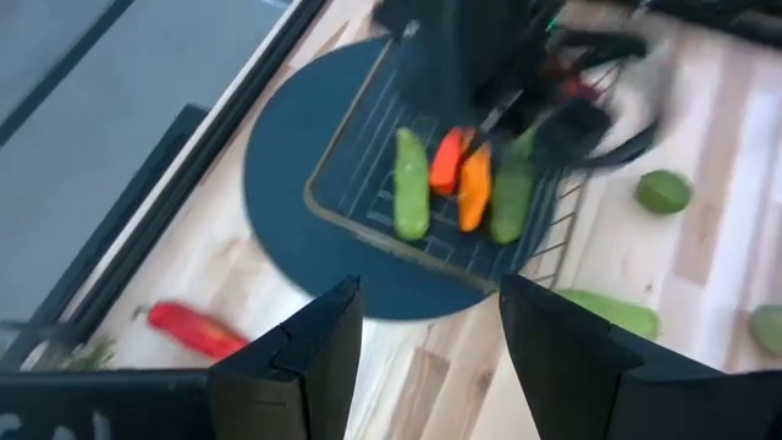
sideways alignment to the basket at (445, 230) (inches; use signs: + is left) = -1.8
gripper advance needed to reach the basket at (445, 230) (inches) = 12.9
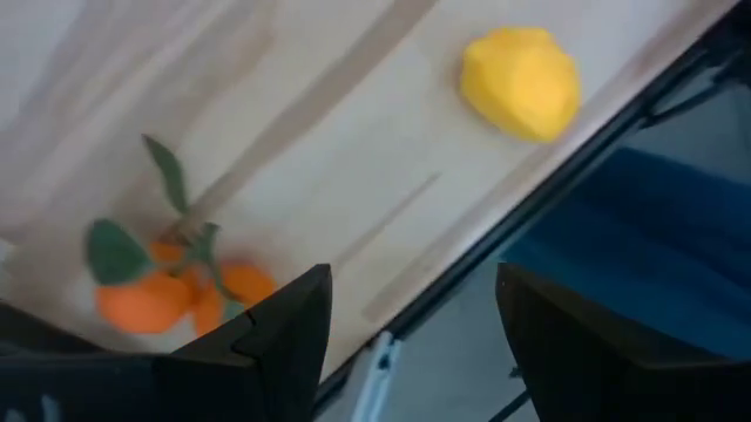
sideways alignment to the loose lemon (inches; count left as positive) = -2.2
gripper advance needed to reach the loose lemon (inches) = 3.5
